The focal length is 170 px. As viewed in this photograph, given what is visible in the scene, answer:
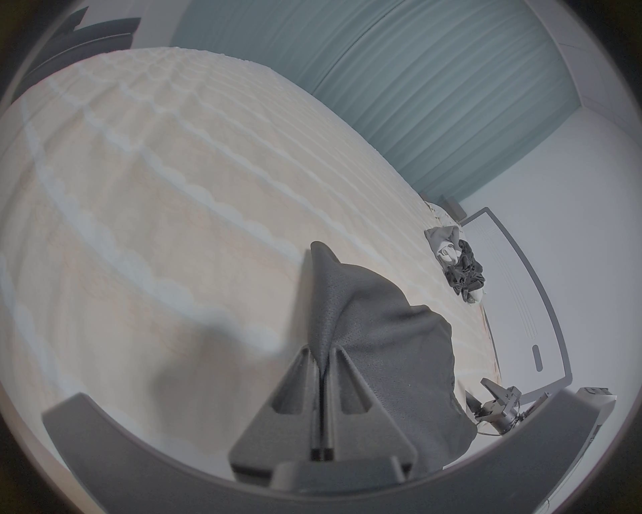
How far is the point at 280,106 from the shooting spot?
0.35 m

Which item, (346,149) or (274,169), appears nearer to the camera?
(274,169)

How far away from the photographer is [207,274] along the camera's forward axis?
0.10 metres

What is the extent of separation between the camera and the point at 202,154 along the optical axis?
136 millimetres

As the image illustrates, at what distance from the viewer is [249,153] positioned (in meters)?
0.18

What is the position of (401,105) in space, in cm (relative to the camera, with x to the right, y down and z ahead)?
(63.8, -117.8, 100.6)

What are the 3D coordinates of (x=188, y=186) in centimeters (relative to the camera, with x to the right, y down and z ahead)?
(-10.6, -5.7, 11.4)

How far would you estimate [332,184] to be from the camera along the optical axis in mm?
273

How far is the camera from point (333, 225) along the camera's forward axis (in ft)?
0.71

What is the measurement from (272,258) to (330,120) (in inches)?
29.98

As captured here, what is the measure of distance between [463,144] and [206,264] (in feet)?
6.27

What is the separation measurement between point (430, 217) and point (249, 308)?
115.0cm

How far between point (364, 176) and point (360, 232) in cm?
26.6

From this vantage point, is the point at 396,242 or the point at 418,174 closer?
the point at 396,242

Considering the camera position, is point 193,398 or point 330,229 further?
point 330,229

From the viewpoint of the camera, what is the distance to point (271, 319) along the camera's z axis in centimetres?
11.2

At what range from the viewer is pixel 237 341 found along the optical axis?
0.298ft

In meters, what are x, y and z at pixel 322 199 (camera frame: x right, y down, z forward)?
(0.004, -0.078, 0.230)

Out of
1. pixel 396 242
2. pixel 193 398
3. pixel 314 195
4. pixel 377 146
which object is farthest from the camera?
pixel 377 146

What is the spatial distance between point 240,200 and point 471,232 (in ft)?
5.70

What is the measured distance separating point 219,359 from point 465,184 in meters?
2.08

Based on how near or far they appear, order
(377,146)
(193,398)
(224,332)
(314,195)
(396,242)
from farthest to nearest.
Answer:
(377,146) > (396,242) > (314,195) > (224,332) > (193,398)

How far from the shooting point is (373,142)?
1.28 metres
